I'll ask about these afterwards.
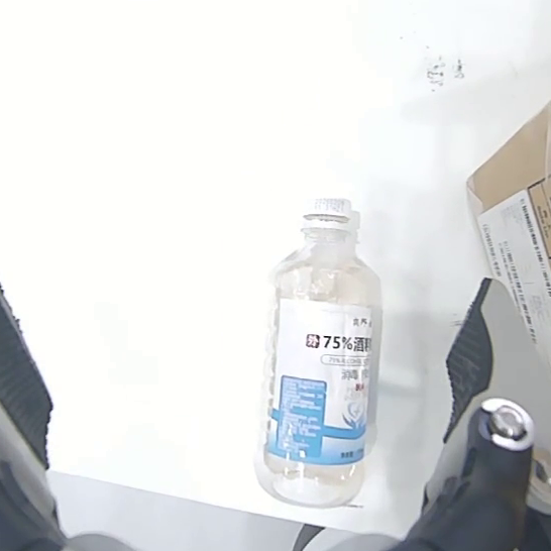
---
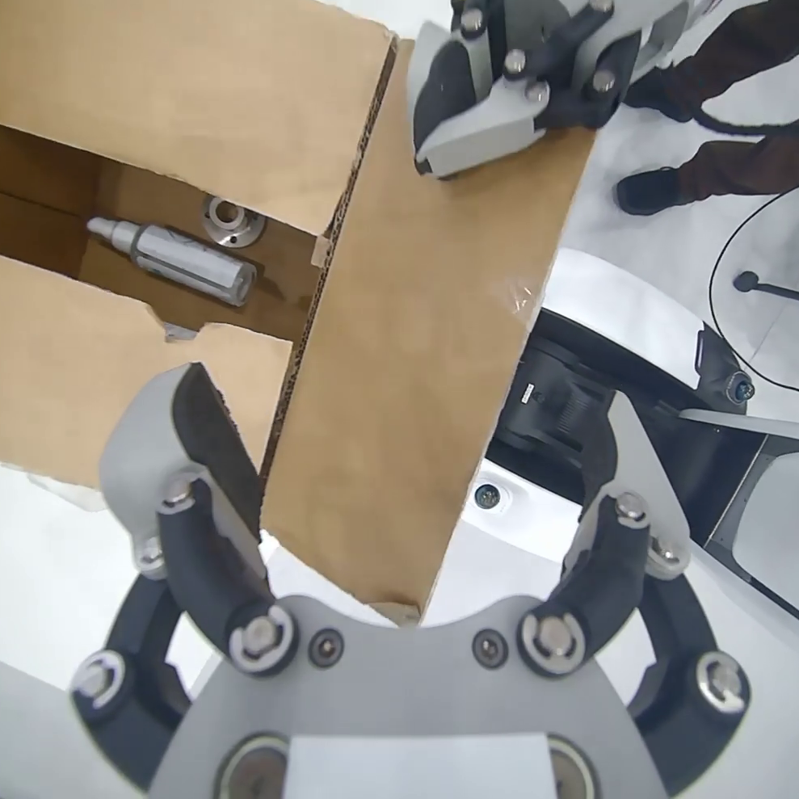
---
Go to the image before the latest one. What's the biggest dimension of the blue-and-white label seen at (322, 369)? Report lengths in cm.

9.0

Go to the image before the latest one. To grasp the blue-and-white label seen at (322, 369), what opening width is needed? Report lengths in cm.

5.5

